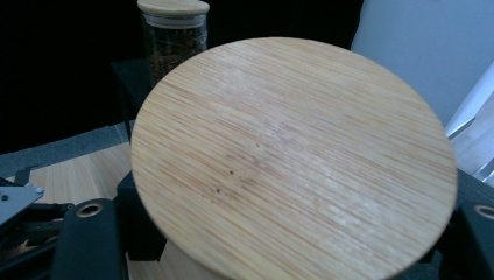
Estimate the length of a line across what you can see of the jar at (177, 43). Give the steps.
Physical size ≈ 6.2 cm
Opposite edges: (145, 43), (206, 43)
Size in the image = 206 − 145 = 61 px
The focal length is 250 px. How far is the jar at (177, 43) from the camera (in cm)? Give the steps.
Depth = focal length × physical size / size in the image = 250 × 6.2 / 61 = 25.4 cm
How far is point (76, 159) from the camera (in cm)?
47.9
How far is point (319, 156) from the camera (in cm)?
7.0
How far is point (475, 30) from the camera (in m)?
1.199
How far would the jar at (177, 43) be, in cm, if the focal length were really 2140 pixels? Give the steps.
Depth = focal length × physical size / size in the image = 2140 × 6.2 / 61 = 217.5 cm
